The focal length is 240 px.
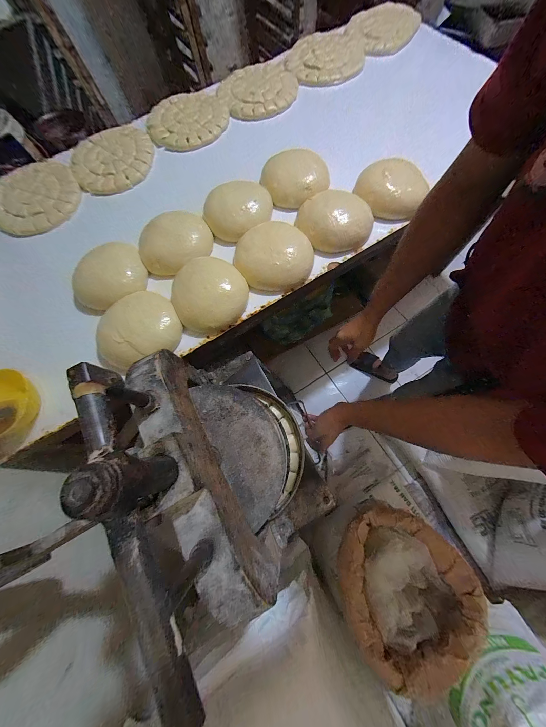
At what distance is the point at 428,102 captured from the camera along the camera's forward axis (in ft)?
3.71

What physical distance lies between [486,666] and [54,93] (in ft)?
9.17

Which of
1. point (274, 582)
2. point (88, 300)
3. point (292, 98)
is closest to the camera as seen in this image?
point (274, 582)

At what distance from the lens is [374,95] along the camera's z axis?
102.6 cm

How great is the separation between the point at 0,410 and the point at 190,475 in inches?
23.51

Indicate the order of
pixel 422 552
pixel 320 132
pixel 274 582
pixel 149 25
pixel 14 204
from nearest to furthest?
1. pixel 274 582
2. pixel 422 552
3. pixel 14 204
4. pixel 320 132
5. pixel 149 25

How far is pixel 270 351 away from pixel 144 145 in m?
0.90

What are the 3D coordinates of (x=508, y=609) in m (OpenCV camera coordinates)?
(0.734, 0.768, 0.749)

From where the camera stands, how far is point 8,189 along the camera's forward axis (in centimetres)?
81.8

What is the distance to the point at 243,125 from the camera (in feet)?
2.87

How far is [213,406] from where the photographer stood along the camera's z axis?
478mm

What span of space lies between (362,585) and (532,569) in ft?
2.65

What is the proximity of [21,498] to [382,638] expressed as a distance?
34.40 inches

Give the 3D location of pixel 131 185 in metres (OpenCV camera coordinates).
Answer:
(-0.480, -0.601, 0.811)

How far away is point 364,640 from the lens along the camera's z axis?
51.3 cm

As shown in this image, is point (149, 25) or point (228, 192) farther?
point (149, 25)

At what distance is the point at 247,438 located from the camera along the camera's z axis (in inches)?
17.89

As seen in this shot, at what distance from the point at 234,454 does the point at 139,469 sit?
0.20 m

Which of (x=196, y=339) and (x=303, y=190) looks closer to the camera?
(x=196, y=339)

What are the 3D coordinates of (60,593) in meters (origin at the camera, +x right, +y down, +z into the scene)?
(-0.453, 0.491, 0.512)

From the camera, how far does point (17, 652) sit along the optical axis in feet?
1.37

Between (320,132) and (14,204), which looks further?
(320,132)

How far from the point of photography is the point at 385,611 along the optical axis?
54.1 centimetres
